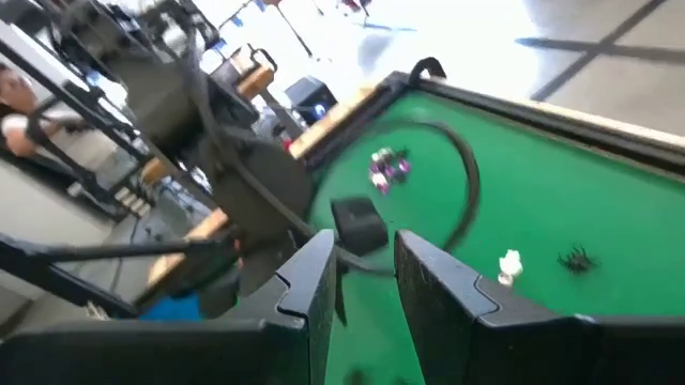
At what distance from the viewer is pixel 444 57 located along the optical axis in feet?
8.201

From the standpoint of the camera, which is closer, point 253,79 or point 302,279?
point 302,279

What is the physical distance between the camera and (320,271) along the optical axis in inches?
3.03

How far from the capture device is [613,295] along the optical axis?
0.281 m

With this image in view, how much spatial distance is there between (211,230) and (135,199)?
1.212 m

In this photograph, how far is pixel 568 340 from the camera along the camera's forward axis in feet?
0.126

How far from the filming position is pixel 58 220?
133.45 inches

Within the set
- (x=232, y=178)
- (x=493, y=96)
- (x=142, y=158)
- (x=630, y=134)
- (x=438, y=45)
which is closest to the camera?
(x=232, y=178)

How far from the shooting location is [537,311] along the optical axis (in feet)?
0.197

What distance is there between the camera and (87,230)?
3527mm

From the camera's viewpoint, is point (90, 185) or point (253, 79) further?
point (90, 185)

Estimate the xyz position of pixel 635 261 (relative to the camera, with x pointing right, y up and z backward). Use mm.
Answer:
(247, -59, -287)

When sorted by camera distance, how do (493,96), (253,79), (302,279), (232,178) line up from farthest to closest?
1. (253,79)
2. (493,96)
3. (232,178)
4. (302,279)

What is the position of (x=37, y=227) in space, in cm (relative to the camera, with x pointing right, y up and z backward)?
(-290.4, -35.3, -331.3)

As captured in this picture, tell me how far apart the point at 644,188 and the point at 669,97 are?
1412 mm

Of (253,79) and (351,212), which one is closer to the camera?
(351,212)

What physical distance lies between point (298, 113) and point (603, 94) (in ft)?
5.056

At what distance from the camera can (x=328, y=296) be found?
8.2 cm

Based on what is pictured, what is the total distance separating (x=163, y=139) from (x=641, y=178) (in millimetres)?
431

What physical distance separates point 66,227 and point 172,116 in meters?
4.106

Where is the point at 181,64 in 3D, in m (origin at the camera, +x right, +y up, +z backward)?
(-0.132, 0.105, -0.289)

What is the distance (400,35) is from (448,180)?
3.104m

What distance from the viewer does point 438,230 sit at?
16.78 inches
